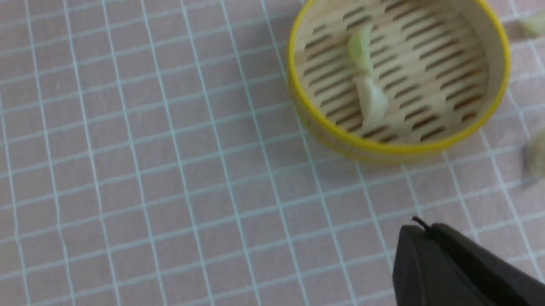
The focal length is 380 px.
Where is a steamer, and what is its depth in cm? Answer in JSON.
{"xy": [400, 146], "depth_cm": 36.4}
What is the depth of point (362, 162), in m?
0.42
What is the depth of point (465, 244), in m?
0.10
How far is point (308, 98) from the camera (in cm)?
41.5
